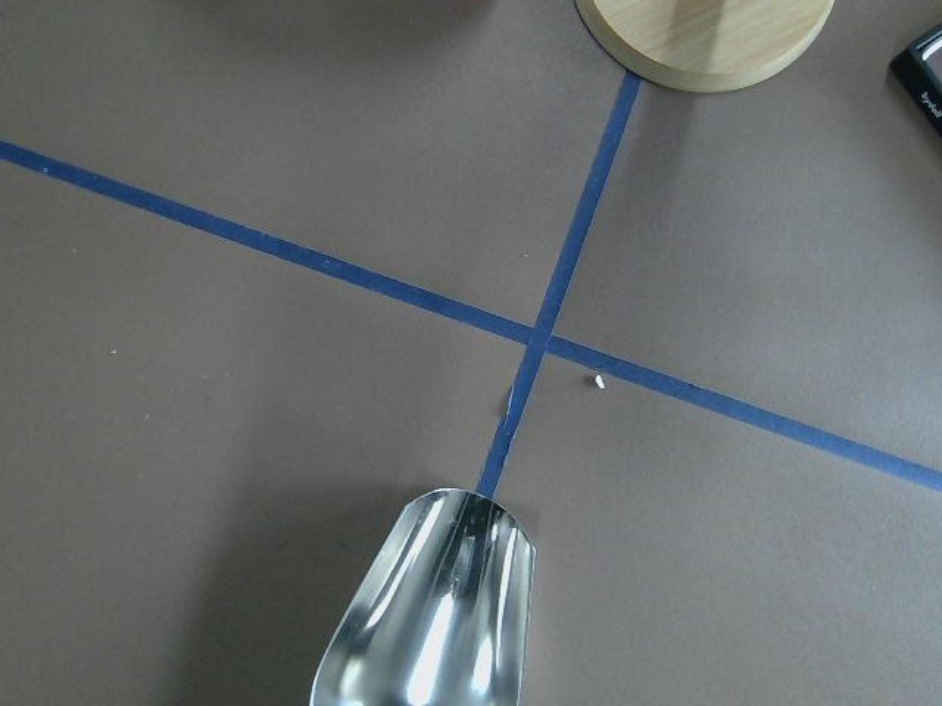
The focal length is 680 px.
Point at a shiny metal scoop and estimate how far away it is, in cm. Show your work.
Location: (430, 633)
Edge pixels: (356, 594), (527, 612)
Size in the image = √((527 − 356)² + (612 − 594)²) = 172 px
Real size ≈ 8.6 cm
Distance from the camera = focal length × real size ÷ size in the image = 680 × 8.6 ÷ 172 = 34.0 cm
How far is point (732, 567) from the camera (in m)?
0.36
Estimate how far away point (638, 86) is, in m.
0.38
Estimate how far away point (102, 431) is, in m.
0.36
